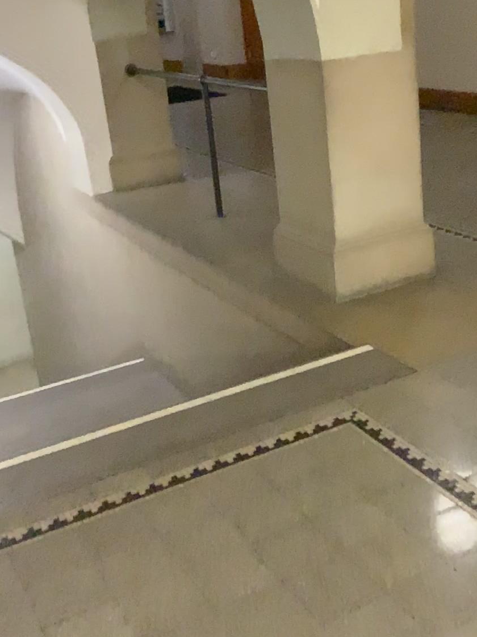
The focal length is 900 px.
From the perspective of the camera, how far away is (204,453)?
314 centimetres

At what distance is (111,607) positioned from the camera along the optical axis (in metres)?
2.46

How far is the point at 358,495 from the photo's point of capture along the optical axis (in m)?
2.79

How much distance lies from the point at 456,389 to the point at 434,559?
40.7 inches

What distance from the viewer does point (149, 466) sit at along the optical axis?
3.08 metres

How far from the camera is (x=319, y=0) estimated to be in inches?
154

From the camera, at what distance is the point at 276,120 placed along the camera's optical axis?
4.49m

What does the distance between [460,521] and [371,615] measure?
46 cm

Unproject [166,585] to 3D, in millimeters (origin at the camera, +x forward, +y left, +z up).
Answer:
(2512, 194, -722)

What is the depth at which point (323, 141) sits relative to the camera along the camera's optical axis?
13.6 ft

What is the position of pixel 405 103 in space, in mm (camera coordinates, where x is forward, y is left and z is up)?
(4286, -804, 1037)

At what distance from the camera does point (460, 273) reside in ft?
14.8

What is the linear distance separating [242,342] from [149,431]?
5.13ft

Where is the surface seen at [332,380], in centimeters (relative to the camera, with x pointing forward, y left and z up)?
(356, -37, -24)

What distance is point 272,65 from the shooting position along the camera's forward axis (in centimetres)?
433
